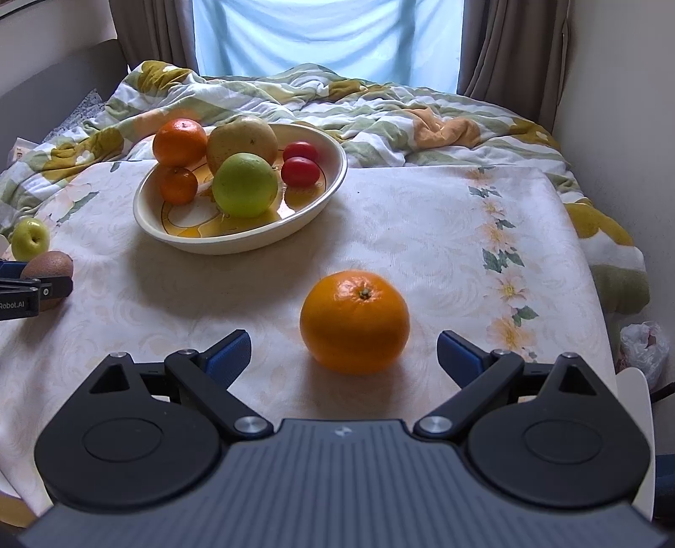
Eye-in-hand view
Would the orange located at (355, 320) make it through a 28 millimetres-wide passage? (Y/N)
Answer:
N
the orange located at (355, 320) or the green apple located at (244, 185) nearer to camera
Answer in a sentence.
Answer:
The closer one is the orange.
Between the bowl located at (186, 227) and the orange located at (355, 320), what's the distance (mm)? Tell me briefly.
Answer:
Around 184 millimetres, point to point.
